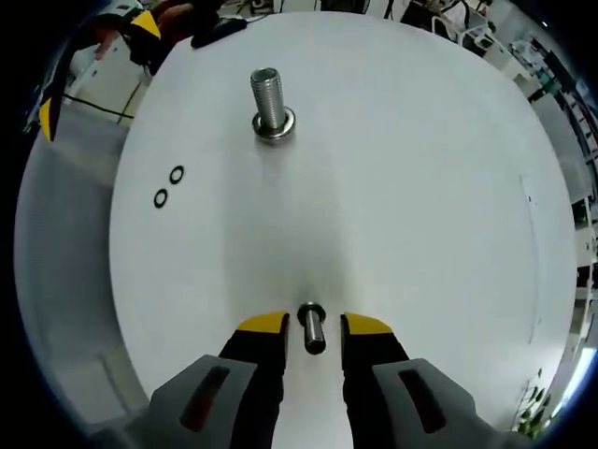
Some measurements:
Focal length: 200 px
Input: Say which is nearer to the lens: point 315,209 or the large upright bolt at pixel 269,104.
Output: the large upright bolt at pixel 269,104
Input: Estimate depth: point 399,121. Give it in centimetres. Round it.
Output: 16 centimetres
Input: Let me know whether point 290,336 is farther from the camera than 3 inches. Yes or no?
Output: yes
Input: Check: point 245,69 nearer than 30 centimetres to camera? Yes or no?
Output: yes
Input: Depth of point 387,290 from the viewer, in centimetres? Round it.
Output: 14 centimetres
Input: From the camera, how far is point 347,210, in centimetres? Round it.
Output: 15 centimetres
